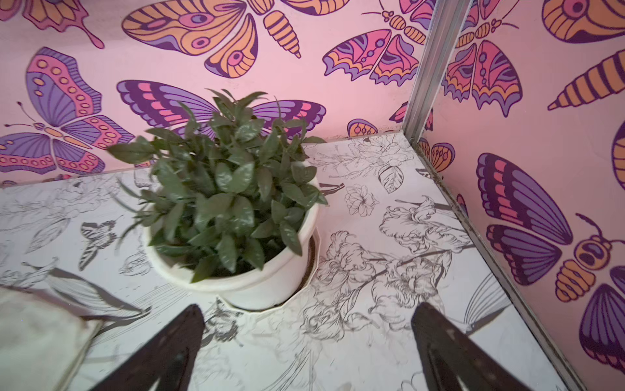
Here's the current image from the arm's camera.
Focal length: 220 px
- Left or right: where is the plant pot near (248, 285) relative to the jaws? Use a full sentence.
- Aligning the TCP with the plant pot near (248, 285) requires a shift to the left.
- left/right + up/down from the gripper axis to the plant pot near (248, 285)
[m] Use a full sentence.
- To center the plant pot near (248, 285) on the tool axis, the gripper moves 0.046 meters to the left and 0.047 meters down.
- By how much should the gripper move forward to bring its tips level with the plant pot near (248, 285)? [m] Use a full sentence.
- The gripper's remaining advance to be level with the plant pot near (248, 285) is 0.057 meters.
